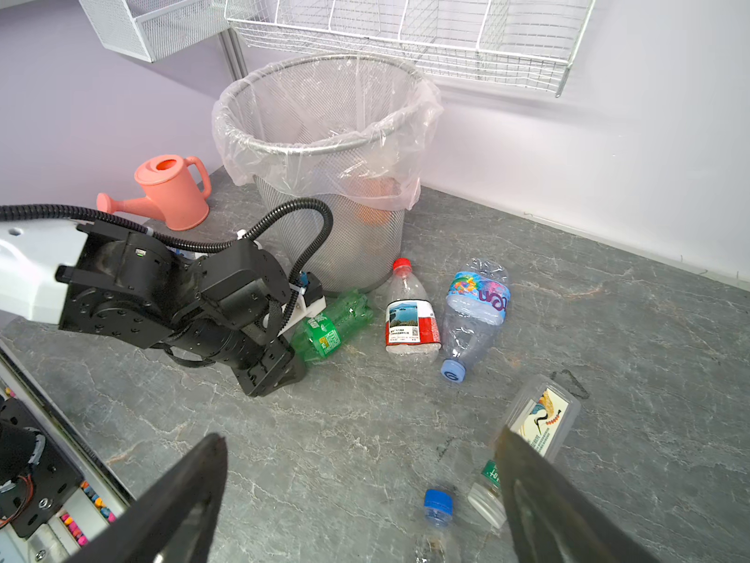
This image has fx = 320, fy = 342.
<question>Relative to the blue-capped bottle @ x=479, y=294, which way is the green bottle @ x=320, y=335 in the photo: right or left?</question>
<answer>Left.</answer>
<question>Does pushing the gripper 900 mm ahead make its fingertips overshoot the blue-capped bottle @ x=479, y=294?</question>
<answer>Yes.</answer>
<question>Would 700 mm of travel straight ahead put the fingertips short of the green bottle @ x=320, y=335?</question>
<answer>No.</answer>
